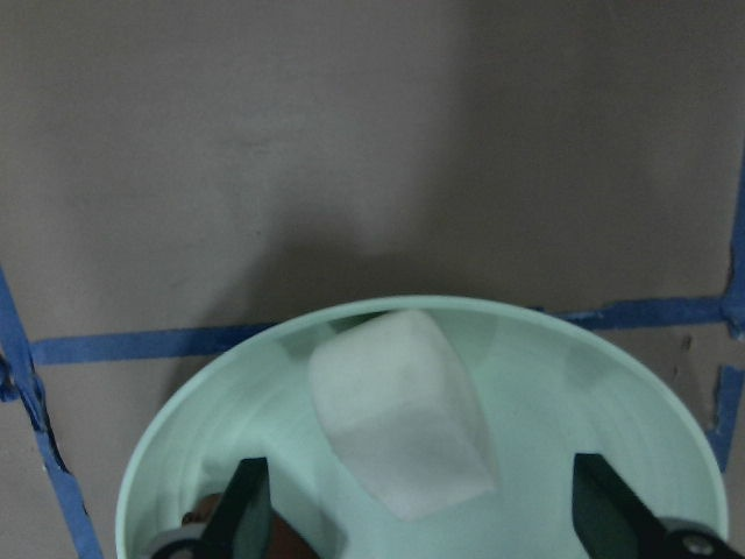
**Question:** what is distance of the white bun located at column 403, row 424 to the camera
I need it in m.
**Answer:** approx. 0.150 m

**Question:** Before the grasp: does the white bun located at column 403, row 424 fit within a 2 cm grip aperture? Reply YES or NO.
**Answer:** NO

